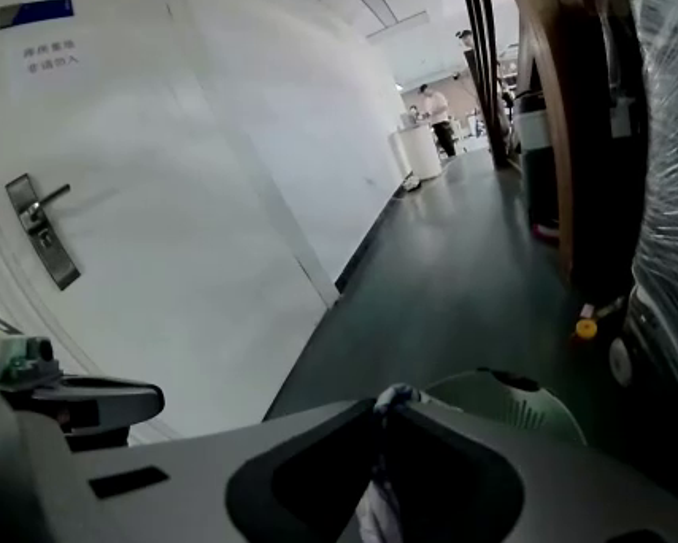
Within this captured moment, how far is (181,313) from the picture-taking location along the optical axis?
73.3cm

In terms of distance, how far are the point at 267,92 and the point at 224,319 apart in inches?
48.15

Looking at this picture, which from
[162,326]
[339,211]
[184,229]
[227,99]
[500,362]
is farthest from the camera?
[339,211]

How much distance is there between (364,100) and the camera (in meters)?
2.457

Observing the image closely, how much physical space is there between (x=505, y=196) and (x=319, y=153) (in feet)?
4.613

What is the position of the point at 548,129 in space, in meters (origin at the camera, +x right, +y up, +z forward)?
(0.799, 0.587, 0.654)

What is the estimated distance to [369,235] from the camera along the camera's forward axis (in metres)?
1.930

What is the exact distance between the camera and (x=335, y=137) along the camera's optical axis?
176.4 centimetres

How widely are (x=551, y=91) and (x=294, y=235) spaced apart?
1.180m

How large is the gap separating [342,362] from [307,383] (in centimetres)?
17.3

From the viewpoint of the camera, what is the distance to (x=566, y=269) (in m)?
0.684

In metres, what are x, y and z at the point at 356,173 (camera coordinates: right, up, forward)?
(0.131, 0.819, 1.940)

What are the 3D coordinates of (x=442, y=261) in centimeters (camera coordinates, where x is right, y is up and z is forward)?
(56.0, 6.1, 122.6)

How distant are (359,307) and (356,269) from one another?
17.94 inches

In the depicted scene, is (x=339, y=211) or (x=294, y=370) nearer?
(x=294, y=370)

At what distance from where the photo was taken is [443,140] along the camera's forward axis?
380.4 centimetres

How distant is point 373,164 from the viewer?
7.582 feet

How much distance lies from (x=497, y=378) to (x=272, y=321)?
0.895 metres

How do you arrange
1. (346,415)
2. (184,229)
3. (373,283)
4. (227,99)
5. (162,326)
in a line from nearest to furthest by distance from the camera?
(346,415)
(162,326)
(184,229)
(227,99)
(373,283)

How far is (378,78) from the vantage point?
315.1 cm

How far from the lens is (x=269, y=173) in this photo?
1.143m

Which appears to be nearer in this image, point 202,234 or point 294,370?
point 202,234

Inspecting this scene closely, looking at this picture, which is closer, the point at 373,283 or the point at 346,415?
the point at 346,415
